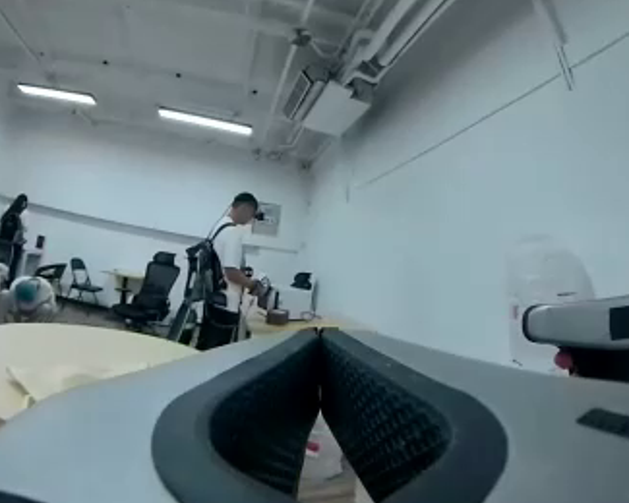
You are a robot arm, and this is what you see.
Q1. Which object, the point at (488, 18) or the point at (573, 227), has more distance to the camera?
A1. I think the point at (488, 18).

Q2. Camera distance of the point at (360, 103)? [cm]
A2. That's 318 centimetres.

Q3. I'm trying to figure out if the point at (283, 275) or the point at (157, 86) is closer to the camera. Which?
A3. The point at (157, 86).

